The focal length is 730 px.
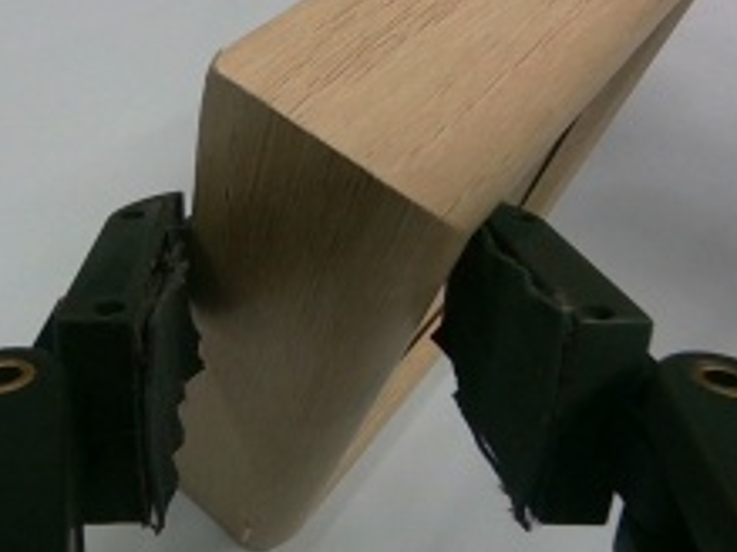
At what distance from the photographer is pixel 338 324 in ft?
0.294

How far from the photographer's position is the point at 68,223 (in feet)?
0.654

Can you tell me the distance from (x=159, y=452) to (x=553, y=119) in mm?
61

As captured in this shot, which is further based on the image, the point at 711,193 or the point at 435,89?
the point at 711,193

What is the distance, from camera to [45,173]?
208 mm

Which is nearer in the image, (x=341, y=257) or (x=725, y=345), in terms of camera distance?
(x=341, y=257)

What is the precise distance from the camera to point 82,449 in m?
0.074

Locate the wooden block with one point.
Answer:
(415,166)

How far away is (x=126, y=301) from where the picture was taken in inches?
2.93

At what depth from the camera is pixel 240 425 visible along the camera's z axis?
0.397 feet

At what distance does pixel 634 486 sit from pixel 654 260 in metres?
0.176

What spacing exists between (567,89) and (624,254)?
0.510ft

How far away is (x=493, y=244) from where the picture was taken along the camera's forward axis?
91mm

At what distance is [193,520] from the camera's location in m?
0.162

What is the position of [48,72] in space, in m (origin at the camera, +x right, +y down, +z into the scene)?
(-0.109, -0.070, 0.233)

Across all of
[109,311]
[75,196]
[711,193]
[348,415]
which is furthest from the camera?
[711,193]

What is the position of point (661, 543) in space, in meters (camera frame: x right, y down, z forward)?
(0.027, 0.025, 0.074)
